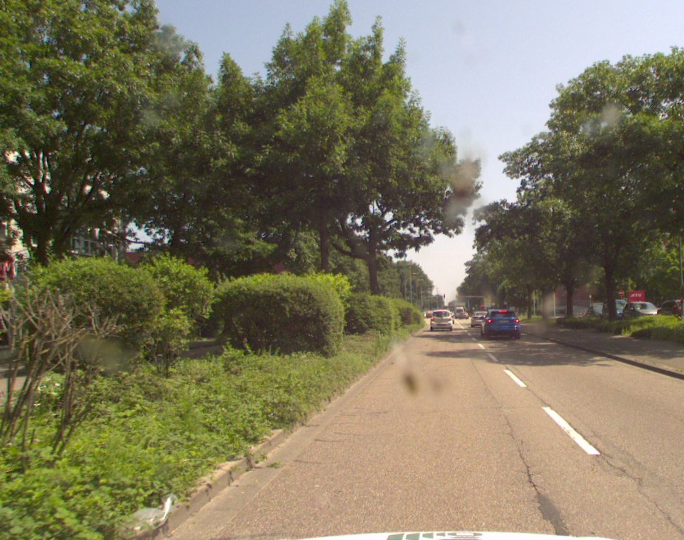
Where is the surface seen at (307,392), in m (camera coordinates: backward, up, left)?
(-8.64, -1.76, 0.46)

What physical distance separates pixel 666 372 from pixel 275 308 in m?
8.98

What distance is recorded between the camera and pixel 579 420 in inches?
304

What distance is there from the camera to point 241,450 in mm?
6010

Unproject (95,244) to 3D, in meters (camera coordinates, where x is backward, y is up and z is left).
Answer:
(-45.98, 1.67, 17.30)

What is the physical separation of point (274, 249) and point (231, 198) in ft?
62.6

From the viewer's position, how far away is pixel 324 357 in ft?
42.6

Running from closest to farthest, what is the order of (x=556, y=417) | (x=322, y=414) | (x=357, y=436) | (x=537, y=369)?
(x=357, y=436) → (x=556, y=417) → (x=322, y=414) → (x=537, y=369)

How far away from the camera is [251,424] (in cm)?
666

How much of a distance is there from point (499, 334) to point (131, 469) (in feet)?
85.7

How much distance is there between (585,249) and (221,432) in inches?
1065

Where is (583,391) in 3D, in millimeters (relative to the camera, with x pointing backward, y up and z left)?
(-10498, -2237, -4547)

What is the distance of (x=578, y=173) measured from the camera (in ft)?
61.2

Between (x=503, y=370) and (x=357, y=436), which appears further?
(x=503, y=370)

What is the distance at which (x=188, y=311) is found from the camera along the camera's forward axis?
11.6 metres

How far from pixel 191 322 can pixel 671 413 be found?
27.1 feet

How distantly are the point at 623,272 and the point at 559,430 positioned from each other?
26.9 m

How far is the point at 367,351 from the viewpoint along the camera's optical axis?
1723 centimetres

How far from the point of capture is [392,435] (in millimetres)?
7114

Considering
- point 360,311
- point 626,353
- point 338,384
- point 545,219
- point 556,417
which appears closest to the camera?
point 556,417

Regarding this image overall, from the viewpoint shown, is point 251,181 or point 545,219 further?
point 545,219

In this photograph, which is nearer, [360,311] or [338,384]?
[338,384]

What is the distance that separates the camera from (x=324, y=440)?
7046 millimetres
